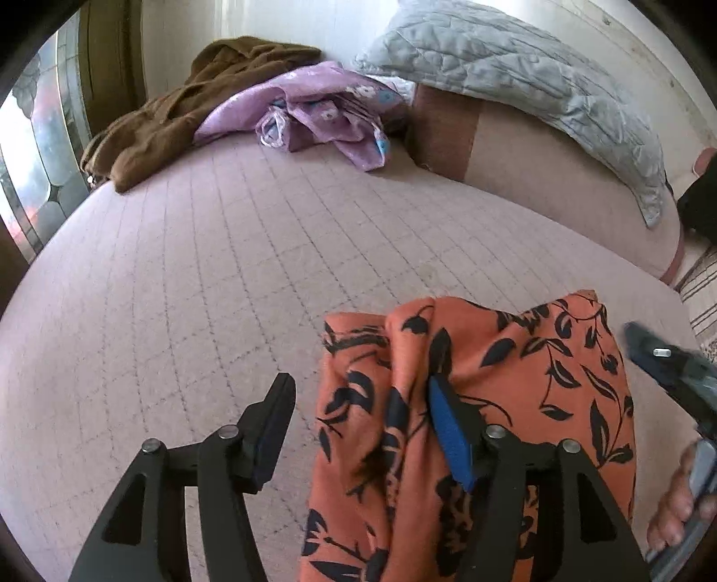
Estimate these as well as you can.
When you look at this photo, can you tell me which of the two, the point at <308, 258> or the point at <425, 186>, is positioned farther away from the camera that took it? Answer: point at <425, 186>
When you look at this photo, can you tell me which of the two, the point at <245, 231> or the point at <566, 347>, is positioned farther away from the camera that took it? Answer: point at <245, 231>
When you look at this photo, can you tell me which of the two, the point at <134, 254> or the point at <350, 530>, is positioned farther away from the camera that took it? Answer: point at <134, 254>
Depth estimate for the point at <428, 492>, please. (Unit: inches) Answer: 3.2
